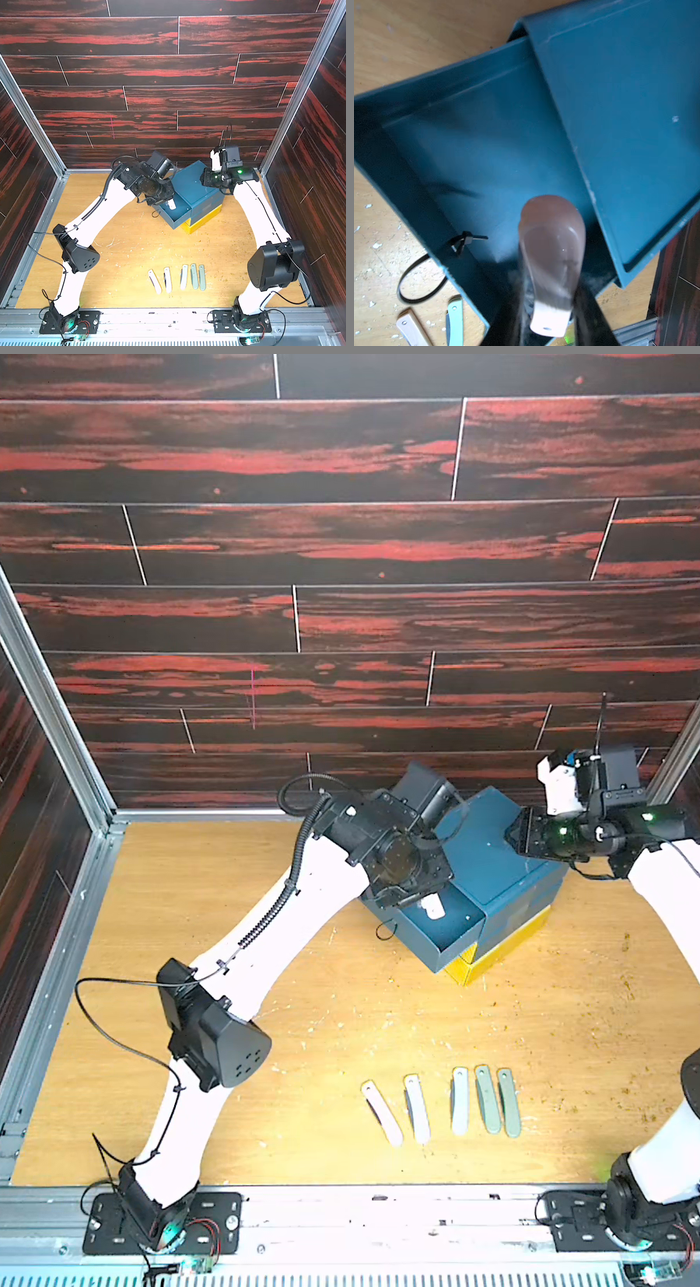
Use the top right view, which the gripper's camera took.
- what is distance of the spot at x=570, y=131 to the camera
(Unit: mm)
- 114mm
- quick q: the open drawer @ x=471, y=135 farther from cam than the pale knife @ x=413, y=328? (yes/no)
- no
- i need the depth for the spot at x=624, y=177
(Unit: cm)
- 13.6cm
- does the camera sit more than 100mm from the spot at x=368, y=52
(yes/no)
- yes
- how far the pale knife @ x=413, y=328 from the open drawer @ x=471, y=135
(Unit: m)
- 0.324m
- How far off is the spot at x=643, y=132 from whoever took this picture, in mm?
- 137mm
